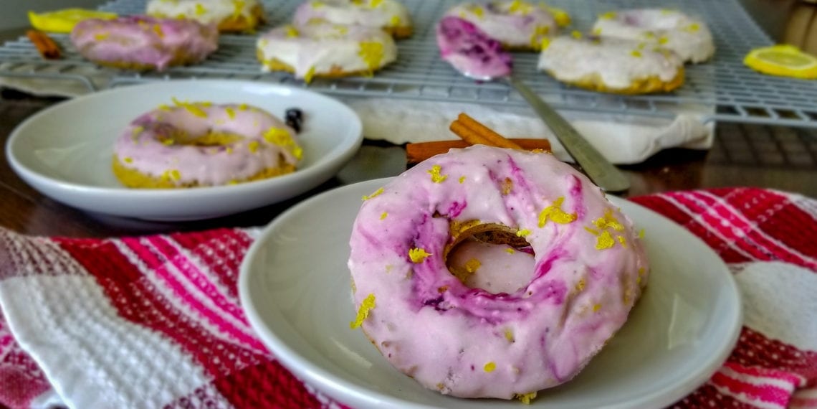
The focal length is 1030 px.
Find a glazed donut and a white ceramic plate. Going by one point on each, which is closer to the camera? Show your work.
Glazed donut: at (478, 316), depth ≈ 32.0 cm
White ceramic plate: at (104, 115), depth ≈ 53.9 cm
Depths: 32.0 < 53.9
Answer: glazed donut
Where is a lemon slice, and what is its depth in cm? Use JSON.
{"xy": [64, 19], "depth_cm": 70.2}
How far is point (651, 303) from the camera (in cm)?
37.6
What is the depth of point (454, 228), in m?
0.336
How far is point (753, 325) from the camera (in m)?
0.387
